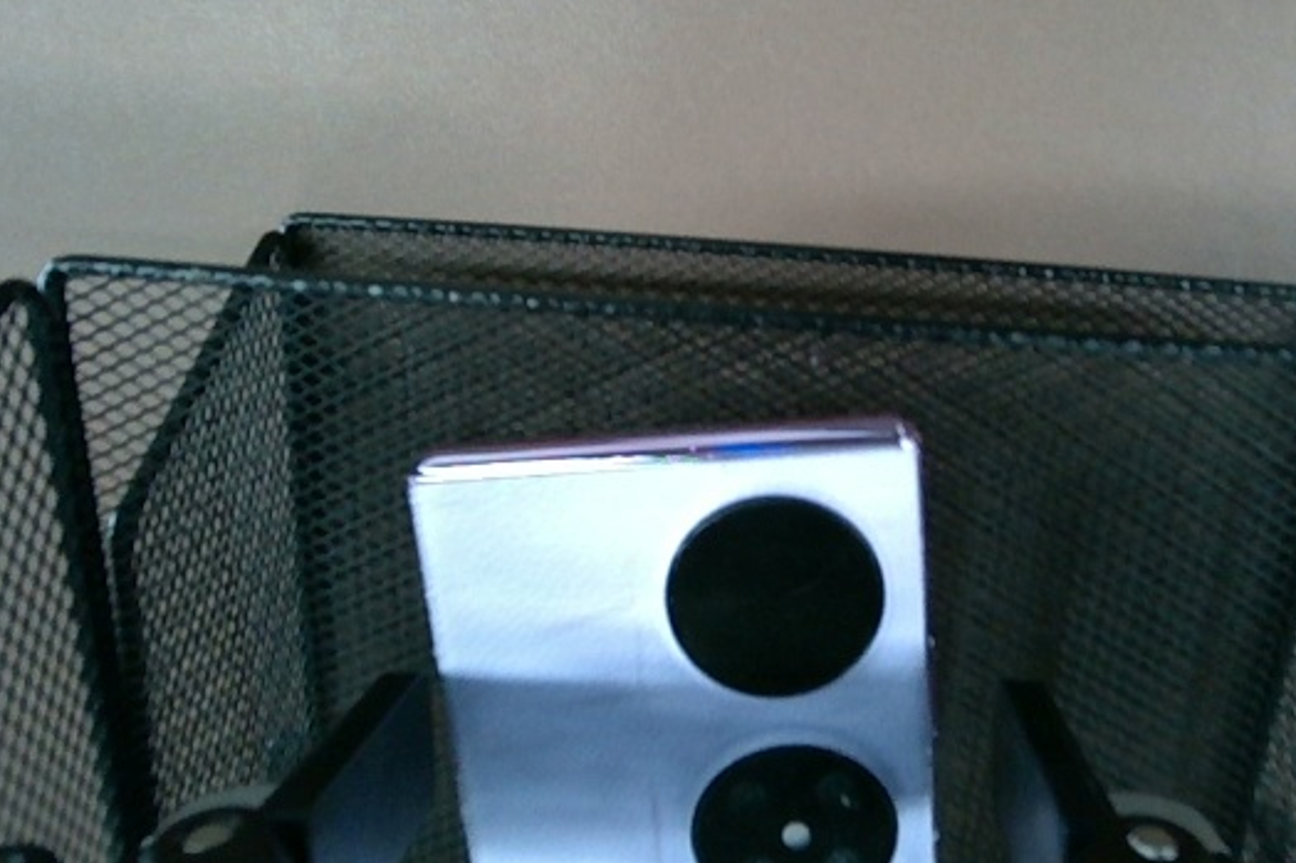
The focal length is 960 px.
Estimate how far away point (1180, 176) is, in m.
0.207
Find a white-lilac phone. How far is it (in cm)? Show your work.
Pixel: (678, 710)
Opposite edges: (446, 711), (929, 672)
Size in pixels = sqrt((929 - 446)^2 + (711 - 672)^2) = 485 px
Physical size ≈ 7.2 cm
Depth = focal length * physical size / size in pixels = 960 * 7.2 / 485 = 14.3 cm
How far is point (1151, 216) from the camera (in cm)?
20.9
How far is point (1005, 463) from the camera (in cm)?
22.1
